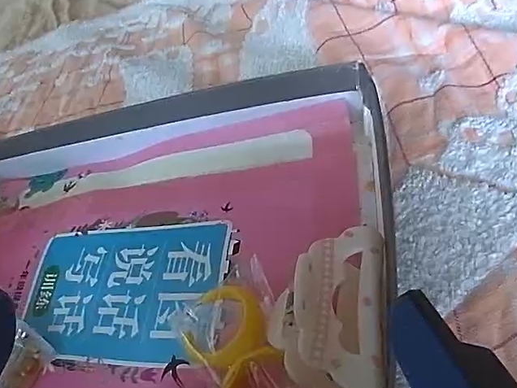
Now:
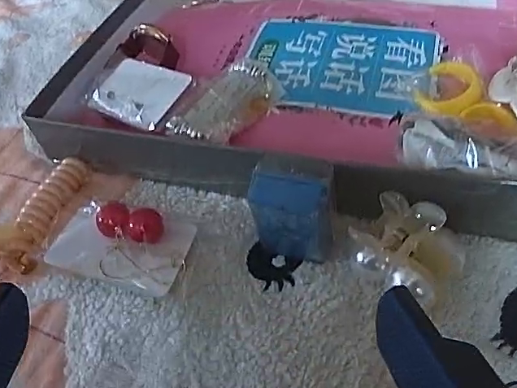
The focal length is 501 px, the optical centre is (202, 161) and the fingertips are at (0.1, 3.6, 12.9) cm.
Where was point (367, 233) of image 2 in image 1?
out of view
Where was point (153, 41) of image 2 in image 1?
out of view
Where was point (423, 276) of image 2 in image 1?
out of view
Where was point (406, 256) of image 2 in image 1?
out of view
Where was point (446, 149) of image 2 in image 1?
out of view
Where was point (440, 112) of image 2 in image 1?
[209, 367]
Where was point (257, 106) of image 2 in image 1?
[29, 370]
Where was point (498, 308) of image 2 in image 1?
out of view
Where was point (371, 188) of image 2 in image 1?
out of view
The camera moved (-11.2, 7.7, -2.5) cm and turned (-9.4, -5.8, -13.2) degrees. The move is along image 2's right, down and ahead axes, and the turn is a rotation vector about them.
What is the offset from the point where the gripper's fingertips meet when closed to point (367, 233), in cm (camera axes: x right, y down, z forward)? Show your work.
In image 1: out of view, so can't triangulate
Depth ~ 19.3 cm
Right of the camera ~ 6.6 cm
Down from the camera ~ 2.9 cm
Offset = (right, down, depth) - fingertips = (6.6, 2.9, 19.3) - (0.1, 3.6, 12.9) = (6.5, -0.7, 6.4) cm
If I closed now, would that point be between the fingertips? no
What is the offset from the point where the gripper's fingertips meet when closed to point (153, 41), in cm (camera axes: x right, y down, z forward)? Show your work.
In image 1: out of view, so can't triangulate
Depth ~ 32.8 cm
Right of the camera ~ -3.3 cm
Down from the camera ~ -8.1 cm
Offset = (right, down, depth) - fingertips = (-3.3, -8.1, 32.8) - (0.1, 3.6, 12.9) = (-3.4, -11.7, 19.9) cm
If I closed now, would that point be between the fingertips? no
